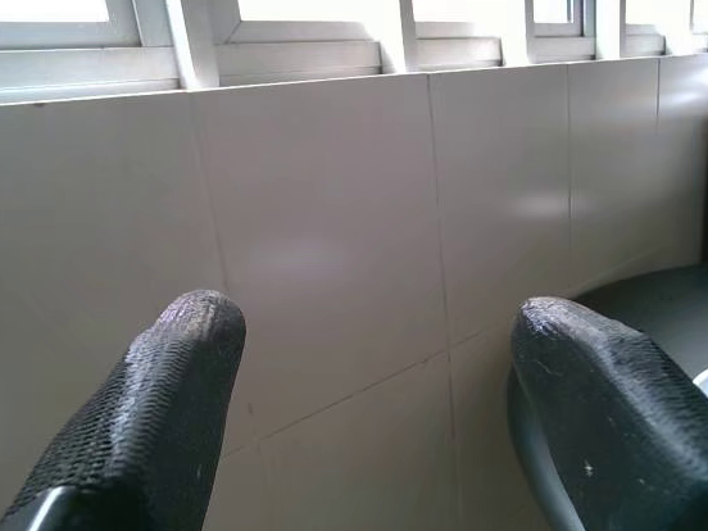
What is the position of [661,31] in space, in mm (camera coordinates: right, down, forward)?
(478, -365, 814)

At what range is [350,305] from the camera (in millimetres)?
406

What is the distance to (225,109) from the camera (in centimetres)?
31.4

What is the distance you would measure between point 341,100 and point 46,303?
8.85 inches

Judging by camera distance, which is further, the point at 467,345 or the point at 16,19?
the point at 467,345

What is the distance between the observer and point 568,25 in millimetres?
674

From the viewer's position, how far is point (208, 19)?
0.355 m

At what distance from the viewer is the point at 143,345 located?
0.075m

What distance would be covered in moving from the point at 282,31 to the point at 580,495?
42.4 cm

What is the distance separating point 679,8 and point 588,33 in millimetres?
221

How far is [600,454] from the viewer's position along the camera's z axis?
73 mm

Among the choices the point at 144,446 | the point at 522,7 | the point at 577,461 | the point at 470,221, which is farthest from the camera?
the point at 522,7

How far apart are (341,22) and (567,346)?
0.443 meters

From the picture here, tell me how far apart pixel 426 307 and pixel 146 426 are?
0.410 metres

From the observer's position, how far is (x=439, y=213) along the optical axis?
0.449m

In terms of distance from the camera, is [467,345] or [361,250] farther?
[467,345]

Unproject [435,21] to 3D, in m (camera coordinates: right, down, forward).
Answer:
(0.082, -0.247, 0.526)

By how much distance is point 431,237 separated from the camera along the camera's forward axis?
0.449 m

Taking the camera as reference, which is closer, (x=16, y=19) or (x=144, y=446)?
(x=144, y=446)

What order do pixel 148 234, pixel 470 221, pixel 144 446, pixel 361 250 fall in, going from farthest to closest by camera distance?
1. pixel 470 221
2. pixel 361 250
3. pixel 148 234
4. pixel 144 446

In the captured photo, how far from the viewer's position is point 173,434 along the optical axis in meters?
0.065

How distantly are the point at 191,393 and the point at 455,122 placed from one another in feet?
1.346

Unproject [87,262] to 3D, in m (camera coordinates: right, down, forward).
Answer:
(-0.144, -0.002, 0.280)
